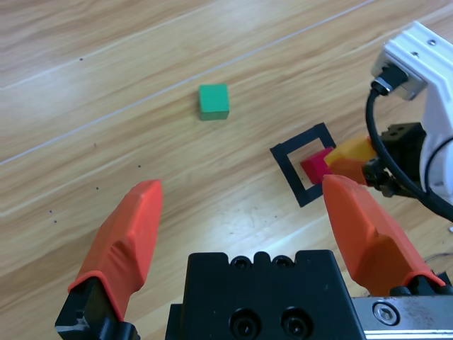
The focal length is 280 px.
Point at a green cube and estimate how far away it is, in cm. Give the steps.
Location: (213, 101)
Opposite edges: (212, 84), (214, 120)
Apparent span = sqrt((214 - 212)^2 + (120 - 84)^2) = 36 px
Actual span: about 5.2 cm
Distance from the camera = focal length * actual span / apparent span = 280 * 5.2 / 36 = 40.4 cm
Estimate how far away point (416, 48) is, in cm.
20.7
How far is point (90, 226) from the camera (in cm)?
39.1
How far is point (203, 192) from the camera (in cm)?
41.6
